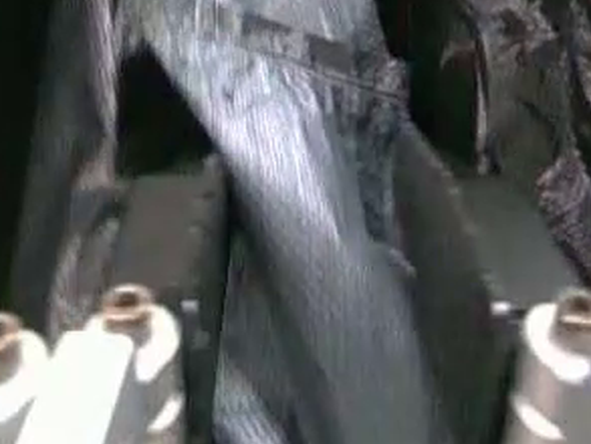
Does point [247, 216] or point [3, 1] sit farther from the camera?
point [3, 1]
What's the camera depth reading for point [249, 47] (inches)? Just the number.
4.4
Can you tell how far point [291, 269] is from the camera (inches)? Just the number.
4.3
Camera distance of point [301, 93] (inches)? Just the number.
4.5
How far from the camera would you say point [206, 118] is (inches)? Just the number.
4.3
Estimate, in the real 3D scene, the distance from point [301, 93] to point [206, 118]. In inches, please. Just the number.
0.7
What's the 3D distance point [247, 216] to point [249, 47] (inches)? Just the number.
0.9
